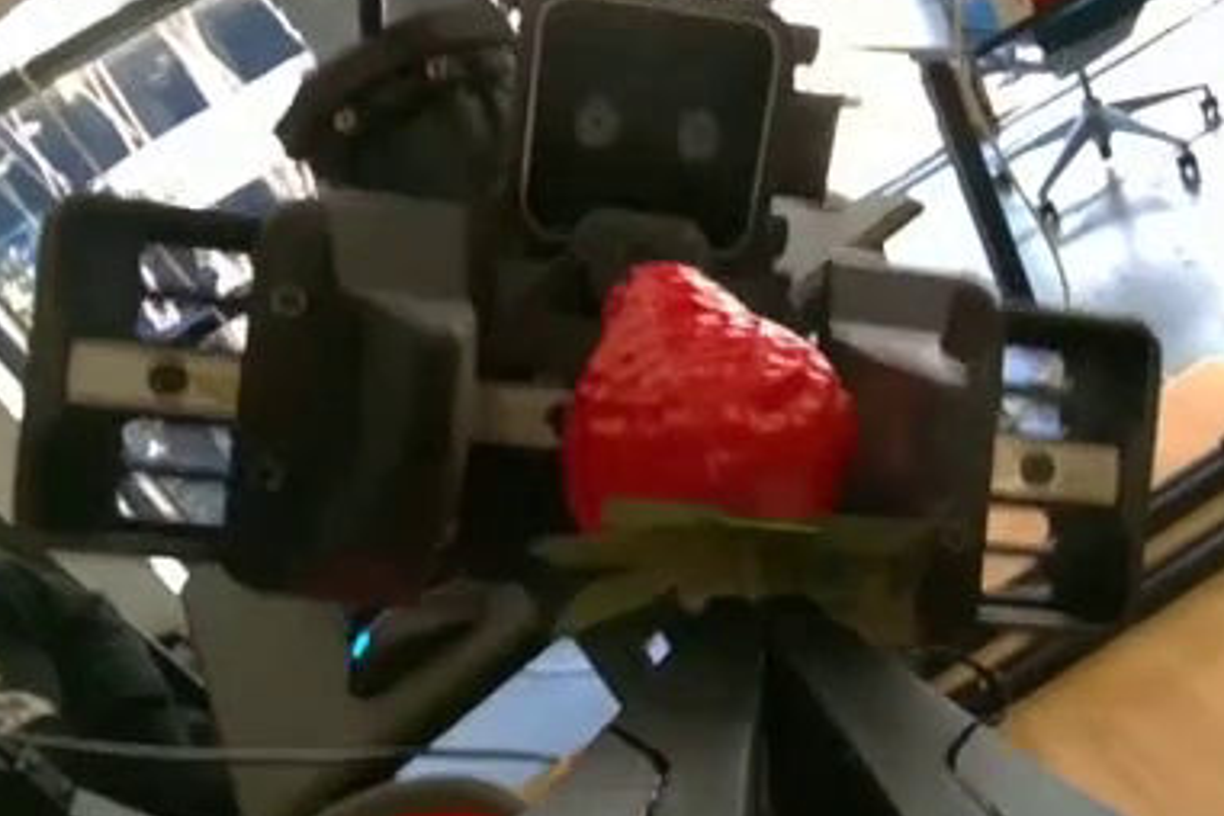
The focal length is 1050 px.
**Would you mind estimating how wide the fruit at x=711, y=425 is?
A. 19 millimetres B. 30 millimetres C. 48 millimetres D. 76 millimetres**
B

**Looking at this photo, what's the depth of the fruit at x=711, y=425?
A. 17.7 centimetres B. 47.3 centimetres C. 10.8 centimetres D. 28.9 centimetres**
C

